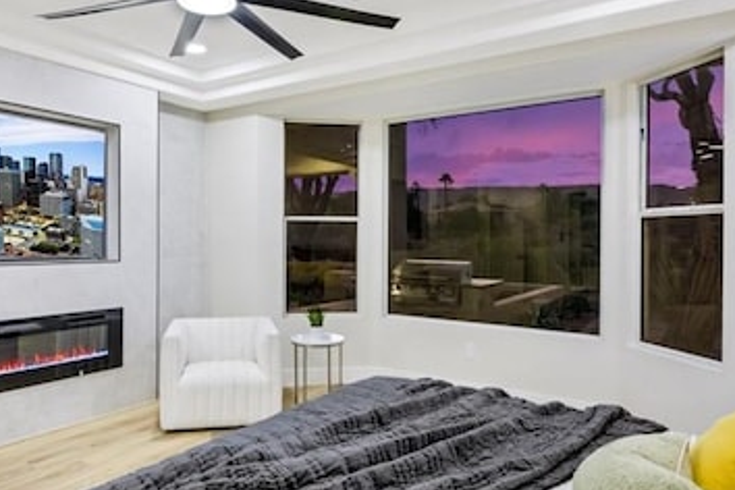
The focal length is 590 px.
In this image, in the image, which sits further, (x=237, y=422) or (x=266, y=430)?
(x=237, y=422)

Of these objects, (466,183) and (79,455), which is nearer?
(79,455)

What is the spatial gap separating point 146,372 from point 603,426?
3702 millimetres

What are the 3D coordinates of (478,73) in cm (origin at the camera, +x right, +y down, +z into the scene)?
(78, -123, 429)

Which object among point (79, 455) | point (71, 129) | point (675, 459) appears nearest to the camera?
point (675, 459)

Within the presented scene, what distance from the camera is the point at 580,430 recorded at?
223 centimetres

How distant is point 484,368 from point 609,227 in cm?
156

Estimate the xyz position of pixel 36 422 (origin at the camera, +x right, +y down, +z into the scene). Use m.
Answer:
(-2.34, 1.25, 3.99)

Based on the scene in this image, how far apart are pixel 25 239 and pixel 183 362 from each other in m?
1.42

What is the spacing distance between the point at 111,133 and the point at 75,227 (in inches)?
32.0

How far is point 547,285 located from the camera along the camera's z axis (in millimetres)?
5023

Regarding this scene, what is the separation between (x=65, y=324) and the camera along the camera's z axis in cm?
418

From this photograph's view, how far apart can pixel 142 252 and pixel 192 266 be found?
0.70 m

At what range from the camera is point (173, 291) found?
521cm

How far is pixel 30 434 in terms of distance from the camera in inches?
156

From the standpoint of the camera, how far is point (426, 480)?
1804 mm

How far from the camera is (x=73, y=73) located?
13.9ft

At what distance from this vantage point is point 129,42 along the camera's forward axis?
427 centimetres

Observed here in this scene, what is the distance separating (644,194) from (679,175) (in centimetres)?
33

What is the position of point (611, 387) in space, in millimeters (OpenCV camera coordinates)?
(1795, 1058, 4565)

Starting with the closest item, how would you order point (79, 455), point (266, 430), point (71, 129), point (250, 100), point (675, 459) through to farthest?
point (675, 459), point (266, 430), point (79, 455), point (71, 129), point (250, 100)

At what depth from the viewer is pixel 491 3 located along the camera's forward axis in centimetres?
368

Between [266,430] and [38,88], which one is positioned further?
[38,88]
